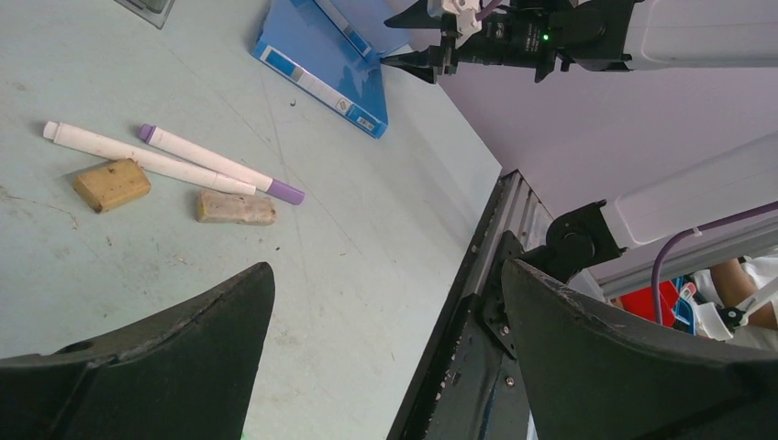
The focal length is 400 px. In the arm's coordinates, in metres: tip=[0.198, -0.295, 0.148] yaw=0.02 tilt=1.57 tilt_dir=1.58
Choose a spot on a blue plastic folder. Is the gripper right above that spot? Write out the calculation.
Blue plastic folder: pixel (304, 48)
Where the gripper would land: (226, 365)
Error right in the image ≈ -0.013 m (measured in the arm's xy plane; from this camera angle, the point appears right of the landing spot)
Error up in the image ≈ 0.323 m
Image right, in the arm's axes = (cos(yaw), sin(yaw)) = (cos(0.02), sin(0.02)) = (1.000, 0.020)
Image up, in the arm's axes = (-sin(yaw), cos(yaw)) = (-0.020, 1.000)
Move = error right × image right + error up × image up = -0.013 × (1.000, 0.020) + 0.323 × (-0.020, 1.000) = (-0.019, 0.323) m
New position = tip + move = (0.198, -0.295) + (-0.019, 0.323) = (0.179, 0.028) m
Distance to move = √((-0.019)² + 0.323²) = 0.324 m
Lined up (within 0.02 m)? 0.324 ≥ 0.02, so no
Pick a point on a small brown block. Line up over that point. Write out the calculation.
Small brown block: pixel (112, 185)
Where the gripper would land: (226, 365)
Error right in the image ≈ -0.095 m
Error up in the image ≈ 0.076 m
Image right, in the arm's axes = (cos(yaw), sin(yaw)) = (cos(0.02), sin(0.02)) = (1.000, 0.020)
Image up, in the arm's axes = (-sin(yaw), cos(yaw)) = (-0.020, 1.000)
Move = error right × image right + error up × image up = -0.095 × (1.000, 0.020) + 0.076 × (-0.020, 1.000) = (-0.097, 0.074) m
New position = tip + move = (0.198, -0.295) + (-0.097, 0.074) = (0.101, -0.221) m
Distance to move = √((-0.097)² + 0.074²) = 0.122 m
Lined up to begin with (within 0.02 m)? 0.122 ≥ 0.02, so no
